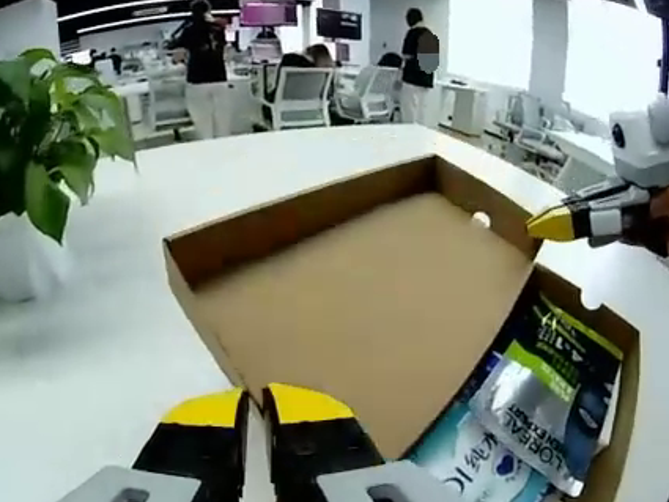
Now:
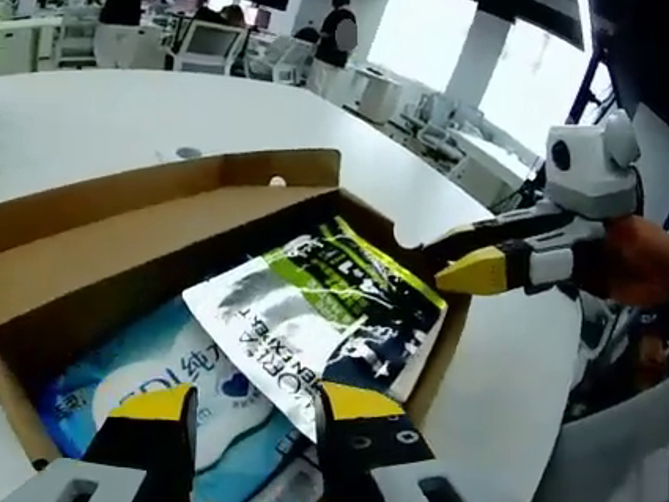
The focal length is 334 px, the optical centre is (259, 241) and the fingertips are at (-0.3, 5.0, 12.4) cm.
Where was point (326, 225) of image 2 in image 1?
[537, 306]
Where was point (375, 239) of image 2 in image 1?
[570, 309]
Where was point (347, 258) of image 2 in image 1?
[558, 335]
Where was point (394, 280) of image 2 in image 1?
[589, 344]
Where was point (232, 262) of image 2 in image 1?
[487, 364]
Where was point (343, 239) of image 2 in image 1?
[552, 317]
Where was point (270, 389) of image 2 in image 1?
[536, 462]
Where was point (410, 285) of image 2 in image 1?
[599, 345]
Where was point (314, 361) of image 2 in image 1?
[557, 431]
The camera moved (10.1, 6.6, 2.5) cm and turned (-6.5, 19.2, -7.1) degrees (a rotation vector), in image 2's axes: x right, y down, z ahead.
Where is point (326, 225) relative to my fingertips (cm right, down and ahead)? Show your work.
Same point in image 1: (537, 306)
Lens distortion: too large to triangulate
Depth by eye ≈ 26.7 cm
Right of the camera = (x − centre x) × depth ÷ focal length = (326 − 259) × 26.7 ÷ 334 = 5.4 cm
Down from the camera = (y − centre y) × depth ÷ focal length = (225 − 241) × 26.7 ÷ 334 = -1.3 cm
Offset = (right, down, depth) − fingertips = (5.4, -1.3, 26.7) − (-0.3, 5.0, 12.4) = (5.7, -6.3, 14.3) cm
Between the fingers? no
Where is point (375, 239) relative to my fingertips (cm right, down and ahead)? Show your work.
Same point in image 1: (570, 309)
Lens distortion: too large to triangulate
Depth by eye ≈ 28.2 cm
Right of the camera ≈ 10.3 cm
Down from the camera ≈ -0.2 cm
Offset = (right, down, depth) − fingertips = (10.3, -0.2, 28.2) − (-0.3, 5.0, 12.4) = (10.6, -5.2, 15.8) cm
Between the fingers? no
